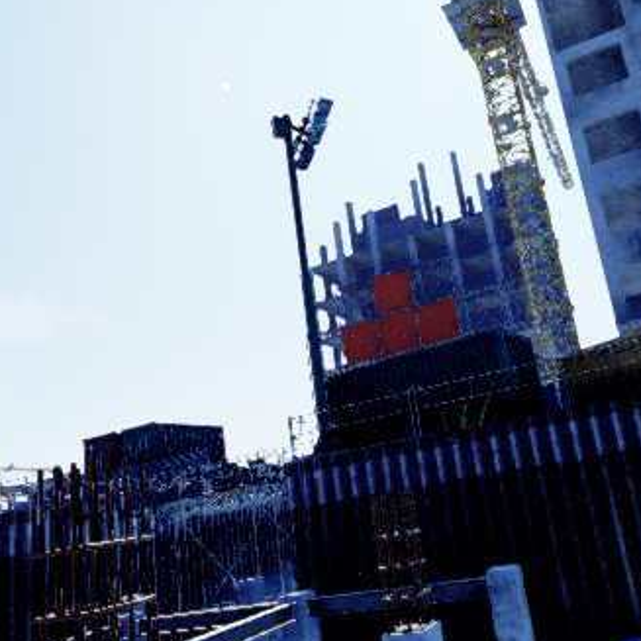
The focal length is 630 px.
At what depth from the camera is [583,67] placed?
3381cm

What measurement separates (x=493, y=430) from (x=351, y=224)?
57.3 meters

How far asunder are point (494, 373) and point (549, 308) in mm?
28710

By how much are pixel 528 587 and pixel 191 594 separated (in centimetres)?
2074

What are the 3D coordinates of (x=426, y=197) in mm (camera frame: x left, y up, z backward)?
(-12625, 14127, -71303)

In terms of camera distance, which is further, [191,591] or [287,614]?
[191,591]

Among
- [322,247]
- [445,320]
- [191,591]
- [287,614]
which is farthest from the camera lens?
[322,247]

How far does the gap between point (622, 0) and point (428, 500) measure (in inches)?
1179

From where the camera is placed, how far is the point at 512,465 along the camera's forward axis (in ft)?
48.6

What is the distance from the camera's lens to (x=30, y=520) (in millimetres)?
20487

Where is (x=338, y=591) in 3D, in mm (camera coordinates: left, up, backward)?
(-585, -7169, -16540)

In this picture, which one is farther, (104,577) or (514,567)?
(104,577)

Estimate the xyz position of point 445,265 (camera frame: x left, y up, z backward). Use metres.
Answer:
(-12.59, 5.31, -60.03)

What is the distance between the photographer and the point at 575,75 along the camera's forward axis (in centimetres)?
3441

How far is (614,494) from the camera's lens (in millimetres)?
13446

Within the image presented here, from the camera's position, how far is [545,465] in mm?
14424

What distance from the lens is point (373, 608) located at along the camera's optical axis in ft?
44.8

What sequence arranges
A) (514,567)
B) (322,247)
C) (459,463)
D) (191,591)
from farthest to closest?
1. (322,247)
2. (191,591)
3. (459,463)
4. (514,567)

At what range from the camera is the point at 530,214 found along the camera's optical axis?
2218 inches

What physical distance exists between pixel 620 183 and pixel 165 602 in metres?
29.3

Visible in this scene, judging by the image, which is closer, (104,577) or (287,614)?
(287,614)

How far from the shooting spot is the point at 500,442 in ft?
49.6

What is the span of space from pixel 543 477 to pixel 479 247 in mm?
50844
